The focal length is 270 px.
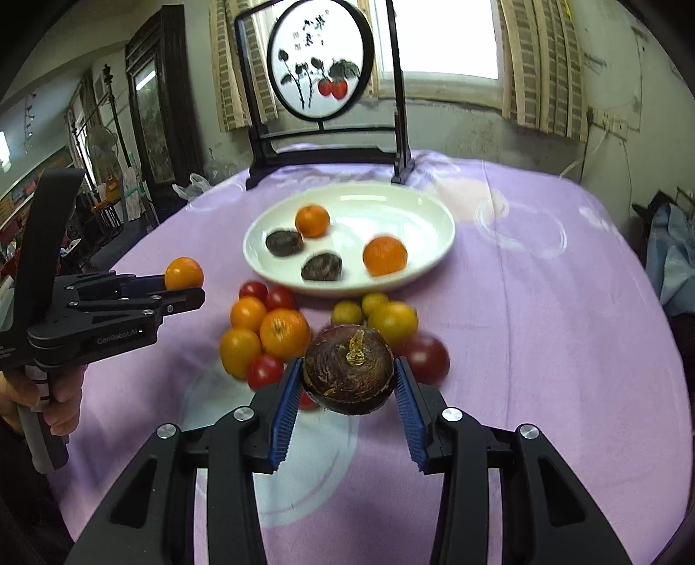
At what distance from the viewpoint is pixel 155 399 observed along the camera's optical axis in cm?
19.1

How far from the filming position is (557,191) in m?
0.38

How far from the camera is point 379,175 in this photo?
1.604ft

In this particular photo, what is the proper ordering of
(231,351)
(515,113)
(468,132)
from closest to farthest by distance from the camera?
(231,351) → (515,113) → (468,132)

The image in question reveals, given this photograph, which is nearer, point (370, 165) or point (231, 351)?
point (231, 351)

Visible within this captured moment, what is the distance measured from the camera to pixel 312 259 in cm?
26.6

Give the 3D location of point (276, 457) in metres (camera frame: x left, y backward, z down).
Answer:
(0.021, -0.064, 0.046)

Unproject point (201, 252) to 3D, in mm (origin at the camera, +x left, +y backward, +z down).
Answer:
(229, -365, -67)

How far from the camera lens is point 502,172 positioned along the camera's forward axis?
0.45 metres

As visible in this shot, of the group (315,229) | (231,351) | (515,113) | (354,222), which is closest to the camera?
(231,351)

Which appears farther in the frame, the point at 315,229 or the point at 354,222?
the point at 354,222

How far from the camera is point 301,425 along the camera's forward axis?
0.574 ft

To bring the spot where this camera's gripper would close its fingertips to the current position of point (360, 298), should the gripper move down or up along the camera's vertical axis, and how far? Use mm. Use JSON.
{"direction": "up", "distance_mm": 34}

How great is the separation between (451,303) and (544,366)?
0.11m

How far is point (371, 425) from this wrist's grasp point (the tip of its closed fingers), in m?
0.07

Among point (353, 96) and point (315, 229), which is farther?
point (353, 96)

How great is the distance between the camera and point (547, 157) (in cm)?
73.5

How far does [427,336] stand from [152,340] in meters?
0.18

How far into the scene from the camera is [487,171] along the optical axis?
44.8cm

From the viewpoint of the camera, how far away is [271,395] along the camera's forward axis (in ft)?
0.29

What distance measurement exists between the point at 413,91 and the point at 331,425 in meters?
1.14

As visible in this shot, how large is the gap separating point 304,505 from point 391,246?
0.745 feet

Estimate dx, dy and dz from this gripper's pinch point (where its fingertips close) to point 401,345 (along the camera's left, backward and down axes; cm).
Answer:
(-3.7, -5.8, -0.1)

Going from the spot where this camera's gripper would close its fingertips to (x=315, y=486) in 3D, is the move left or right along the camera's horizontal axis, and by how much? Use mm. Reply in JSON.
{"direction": "left", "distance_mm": 23}

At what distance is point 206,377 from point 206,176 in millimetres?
1607

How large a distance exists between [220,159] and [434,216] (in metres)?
1.56

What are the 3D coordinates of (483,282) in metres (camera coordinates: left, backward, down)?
(-0.140, -0.255, -0.014)
